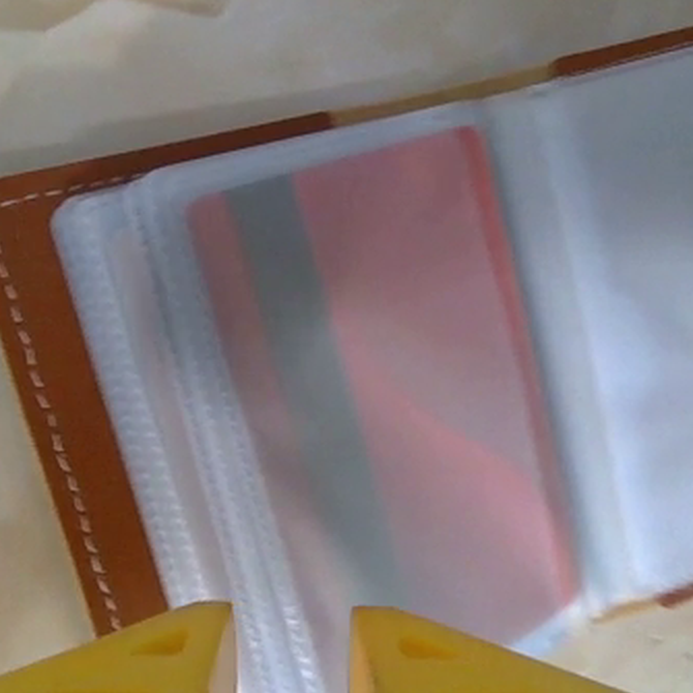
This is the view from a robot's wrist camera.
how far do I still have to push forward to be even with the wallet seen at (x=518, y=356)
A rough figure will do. 0.05 metres
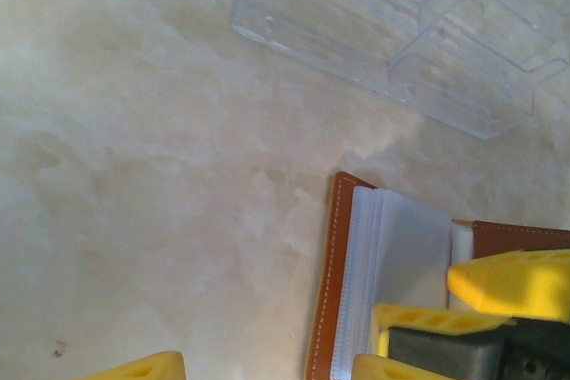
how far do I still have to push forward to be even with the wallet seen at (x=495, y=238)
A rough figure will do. 0.14 metres
